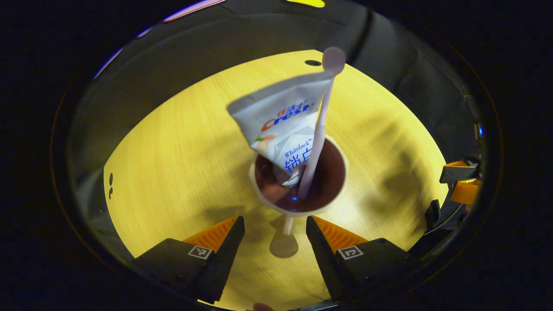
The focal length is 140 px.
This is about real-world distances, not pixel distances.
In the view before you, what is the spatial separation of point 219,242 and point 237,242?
3.2cm

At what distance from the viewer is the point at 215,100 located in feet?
0.913

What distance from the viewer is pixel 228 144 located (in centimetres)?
23.1

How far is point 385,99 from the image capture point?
10.65 inches

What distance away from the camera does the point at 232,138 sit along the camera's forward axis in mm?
234

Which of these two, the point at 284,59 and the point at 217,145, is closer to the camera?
the point at 217,145

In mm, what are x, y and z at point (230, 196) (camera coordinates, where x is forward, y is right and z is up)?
(201, -70, -64)

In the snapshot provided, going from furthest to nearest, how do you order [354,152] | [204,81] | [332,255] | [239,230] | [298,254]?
[204,81]
[354,152]
[298,254]
[239,230]
[332,255]

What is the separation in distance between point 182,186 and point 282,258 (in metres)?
0.224

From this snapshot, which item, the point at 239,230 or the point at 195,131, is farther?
the point at 195,131

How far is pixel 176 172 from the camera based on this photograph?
22.0cm

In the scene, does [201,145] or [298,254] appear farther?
[201,145]

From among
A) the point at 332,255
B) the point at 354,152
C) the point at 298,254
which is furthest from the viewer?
the point at 354,152

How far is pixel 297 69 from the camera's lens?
1.019ft

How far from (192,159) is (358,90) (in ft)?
1.439

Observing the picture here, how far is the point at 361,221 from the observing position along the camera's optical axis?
0.582ft

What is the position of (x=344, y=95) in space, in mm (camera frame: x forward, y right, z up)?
(270, 166, 178)

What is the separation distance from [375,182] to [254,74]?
0.407 meters

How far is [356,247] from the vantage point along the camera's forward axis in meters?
0.060

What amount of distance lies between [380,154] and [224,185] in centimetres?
29.4

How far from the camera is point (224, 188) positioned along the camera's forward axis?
206 mm

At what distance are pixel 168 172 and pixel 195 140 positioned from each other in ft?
0.322

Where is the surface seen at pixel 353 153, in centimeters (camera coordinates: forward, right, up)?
(21.8, 13.8, 1.3)
